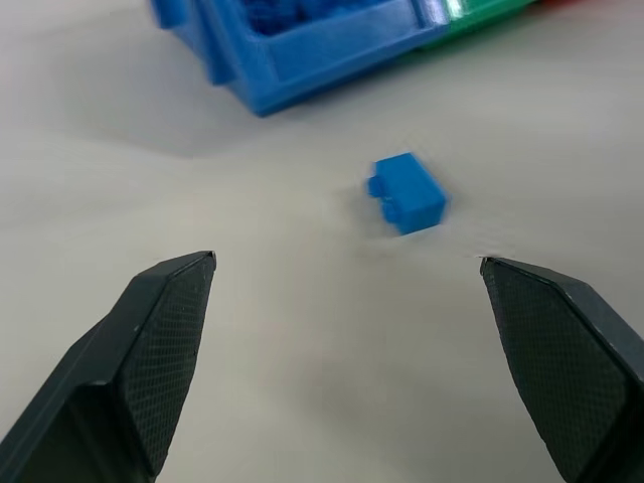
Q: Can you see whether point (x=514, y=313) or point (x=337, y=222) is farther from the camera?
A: point (x=337, y=222)
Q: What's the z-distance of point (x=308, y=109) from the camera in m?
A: 0.219 meters
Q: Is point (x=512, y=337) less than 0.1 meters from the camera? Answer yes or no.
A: yes
